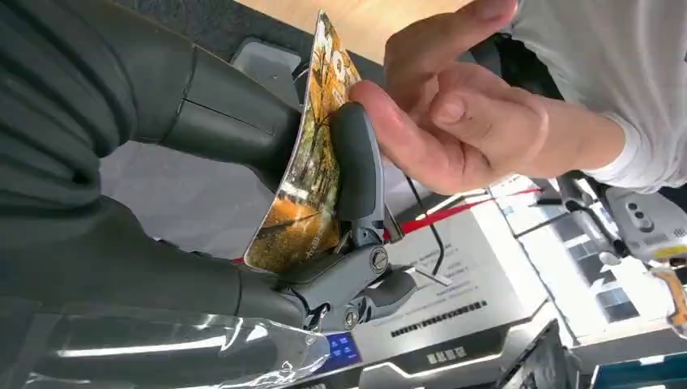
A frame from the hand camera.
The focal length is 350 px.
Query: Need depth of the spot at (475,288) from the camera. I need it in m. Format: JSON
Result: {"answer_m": 4.65}
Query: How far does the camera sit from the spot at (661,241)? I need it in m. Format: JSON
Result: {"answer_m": 1.37}
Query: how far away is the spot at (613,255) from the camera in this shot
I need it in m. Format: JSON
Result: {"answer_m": 1.65}
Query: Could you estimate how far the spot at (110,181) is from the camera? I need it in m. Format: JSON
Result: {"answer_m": 1.78}
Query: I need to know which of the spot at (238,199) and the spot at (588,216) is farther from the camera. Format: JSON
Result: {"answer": "spot at (238,199)"}
